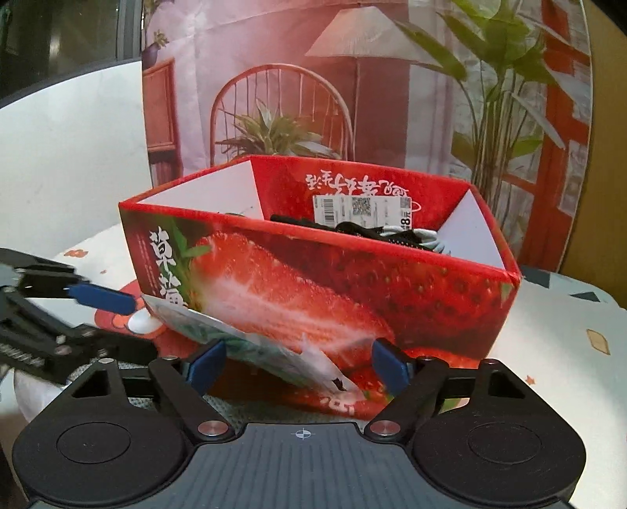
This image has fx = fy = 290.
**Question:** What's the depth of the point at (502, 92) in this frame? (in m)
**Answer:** Approximately 0.365m.

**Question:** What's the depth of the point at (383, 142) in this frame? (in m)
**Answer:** Approximately 0.540m.

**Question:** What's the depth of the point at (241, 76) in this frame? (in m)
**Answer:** Approximately 0.595m.

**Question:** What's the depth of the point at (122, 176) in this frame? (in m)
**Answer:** Approximately 1.002m.

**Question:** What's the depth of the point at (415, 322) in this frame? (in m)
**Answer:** Approximately 0.152m.

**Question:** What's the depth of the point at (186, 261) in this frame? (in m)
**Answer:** Approximately 0.209m.

